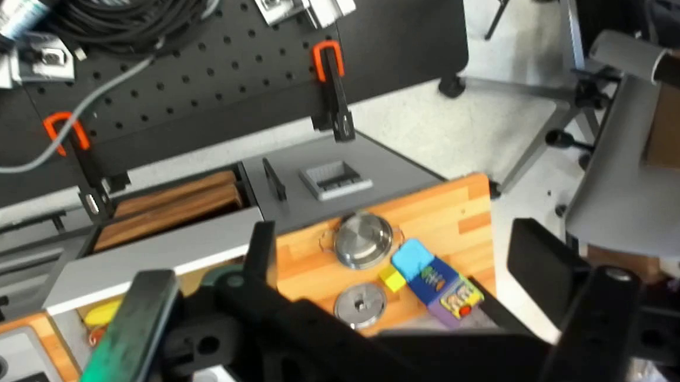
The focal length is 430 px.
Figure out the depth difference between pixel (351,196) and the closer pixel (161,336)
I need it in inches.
28.4 in.
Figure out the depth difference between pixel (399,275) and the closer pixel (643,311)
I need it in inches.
24.9 in.
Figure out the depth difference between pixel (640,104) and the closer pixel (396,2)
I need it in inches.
19.9 in.
